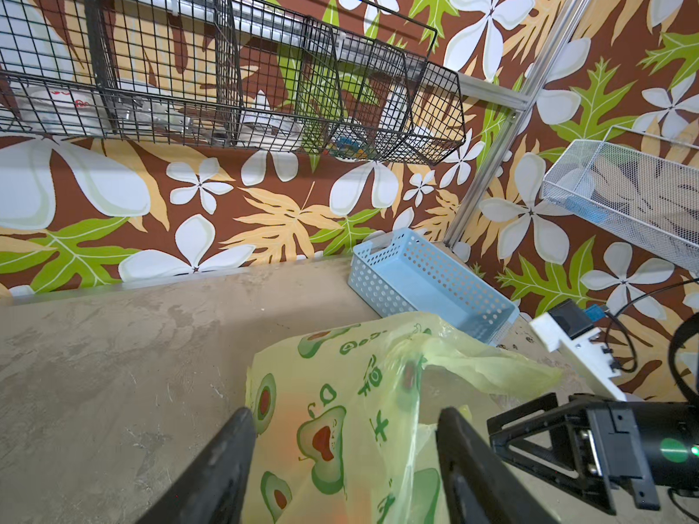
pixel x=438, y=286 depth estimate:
70.1 cm.
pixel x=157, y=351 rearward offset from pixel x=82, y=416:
7.9 cm.
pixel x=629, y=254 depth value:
59.4 cm.
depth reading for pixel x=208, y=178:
47.6 cm.
